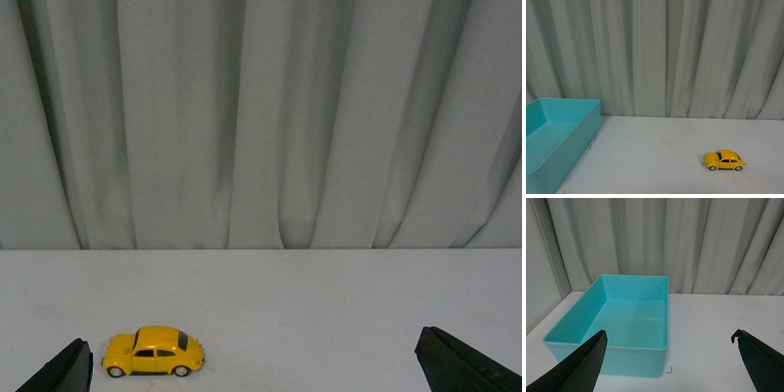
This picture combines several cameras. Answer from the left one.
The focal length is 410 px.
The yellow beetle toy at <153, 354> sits 30.8 centimetres from the gripper's fingertips.
